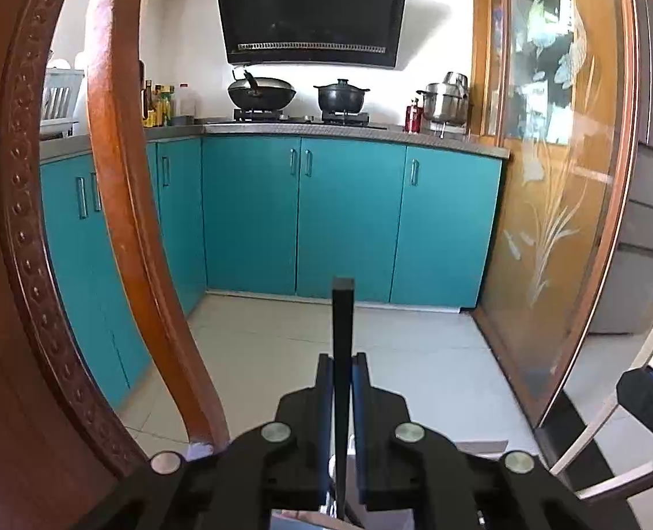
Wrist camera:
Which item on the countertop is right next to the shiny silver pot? A red bottle is next to the silver pot.
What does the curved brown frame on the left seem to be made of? Wood
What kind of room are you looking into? A kitchen
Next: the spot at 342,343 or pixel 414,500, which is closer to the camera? Pixel 414,500.
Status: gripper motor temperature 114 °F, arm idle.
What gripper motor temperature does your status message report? The gripper motor temperature is reported as 114 °F.
